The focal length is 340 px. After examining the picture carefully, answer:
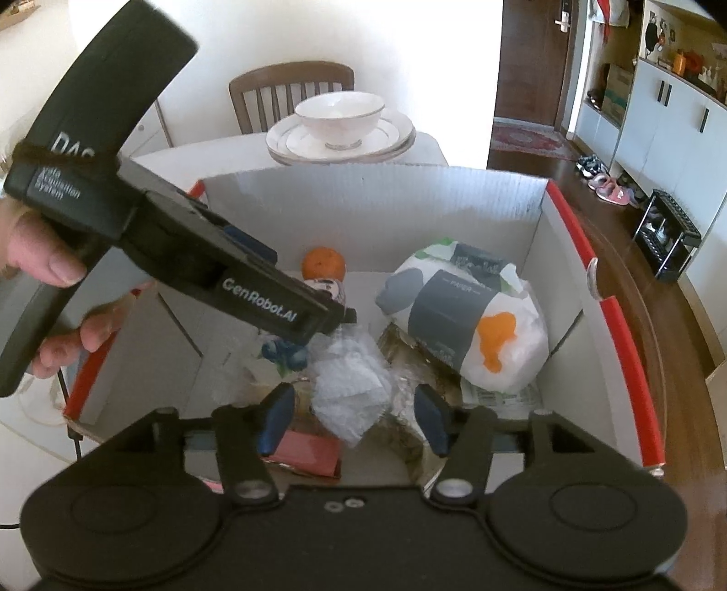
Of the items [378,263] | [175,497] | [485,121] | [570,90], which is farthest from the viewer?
[570,90]

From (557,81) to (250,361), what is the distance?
3130 millimetres

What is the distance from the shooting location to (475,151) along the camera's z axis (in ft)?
3.927

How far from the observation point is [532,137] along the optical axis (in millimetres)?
2260

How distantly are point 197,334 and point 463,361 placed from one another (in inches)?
7.85

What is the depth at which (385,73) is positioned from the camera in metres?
0.992

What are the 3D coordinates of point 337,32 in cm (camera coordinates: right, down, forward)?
(-8.0, -87.5, 88.2)

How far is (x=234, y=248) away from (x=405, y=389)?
0.413 ft

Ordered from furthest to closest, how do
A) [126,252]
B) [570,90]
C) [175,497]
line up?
[570,90], [126,252], [175,497]

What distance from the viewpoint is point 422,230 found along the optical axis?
27.1 cm

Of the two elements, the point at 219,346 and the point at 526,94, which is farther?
the point at 526,94

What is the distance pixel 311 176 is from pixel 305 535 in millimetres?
238

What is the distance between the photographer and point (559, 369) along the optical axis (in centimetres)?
19.6

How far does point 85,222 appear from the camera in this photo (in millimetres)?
80

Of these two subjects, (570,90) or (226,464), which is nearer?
(226,464)

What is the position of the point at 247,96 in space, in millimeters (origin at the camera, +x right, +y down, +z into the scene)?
(-411, -722, 1030)

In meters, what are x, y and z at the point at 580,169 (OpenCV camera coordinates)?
(1.516, -0.898, 1.910)

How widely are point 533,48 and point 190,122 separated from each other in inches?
99.61

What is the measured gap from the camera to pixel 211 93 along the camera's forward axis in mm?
1039

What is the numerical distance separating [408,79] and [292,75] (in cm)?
39.6

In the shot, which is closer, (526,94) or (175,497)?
(175,497)

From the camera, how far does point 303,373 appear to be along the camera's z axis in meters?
0.201

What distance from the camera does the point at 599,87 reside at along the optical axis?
1764 millimetres
